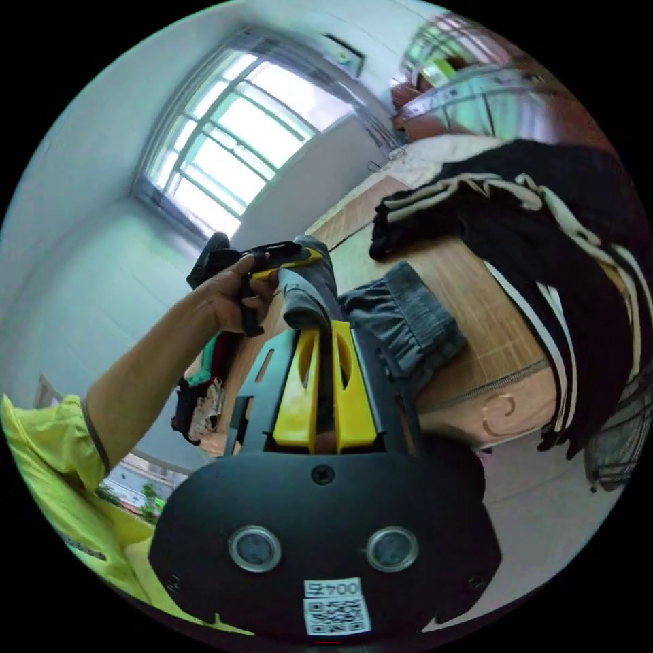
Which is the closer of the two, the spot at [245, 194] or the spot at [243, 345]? The spot at [243, 345]
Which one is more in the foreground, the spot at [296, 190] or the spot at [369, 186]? The spot at [369, 186]
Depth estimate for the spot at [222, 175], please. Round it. 6 feet
